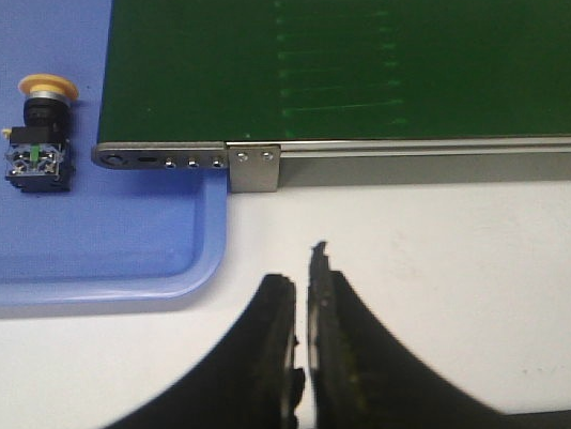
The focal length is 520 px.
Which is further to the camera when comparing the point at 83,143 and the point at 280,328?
the point at 83,143

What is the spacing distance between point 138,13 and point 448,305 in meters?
0.289

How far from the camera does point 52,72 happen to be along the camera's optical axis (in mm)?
410

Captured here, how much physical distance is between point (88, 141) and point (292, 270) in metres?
0.178

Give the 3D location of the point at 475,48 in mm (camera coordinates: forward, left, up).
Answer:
(353, -131, 114)

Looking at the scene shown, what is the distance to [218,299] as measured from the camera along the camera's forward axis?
0.353 meters

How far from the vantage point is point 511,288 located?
1.199 feet

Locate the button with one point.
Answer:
(37, 135)

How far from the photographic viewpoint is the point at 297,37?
0.353 metres

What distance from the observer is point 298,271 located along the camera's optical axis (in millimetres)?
365

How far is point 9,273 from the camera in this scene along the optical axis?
1.161ft

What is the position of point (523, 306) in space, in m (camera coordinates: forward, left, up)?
(0.361, -0.163, -0.063)

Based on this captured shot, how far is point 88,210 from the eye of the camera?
0.372 metres

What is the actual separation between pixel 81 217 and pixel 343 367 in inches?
12.92

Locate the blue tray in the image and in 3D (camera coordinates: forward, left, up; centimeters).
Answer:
(88, 263), at (35.9, 13.1, -3.2)

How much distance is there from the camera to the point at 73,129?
39.4cm

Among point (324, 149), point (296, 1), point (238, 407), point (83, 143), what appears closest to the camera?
point (238, 407)

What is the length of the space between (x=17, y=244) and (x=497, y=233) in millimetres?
334

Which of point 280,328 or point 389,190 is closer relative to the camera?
point 280,328
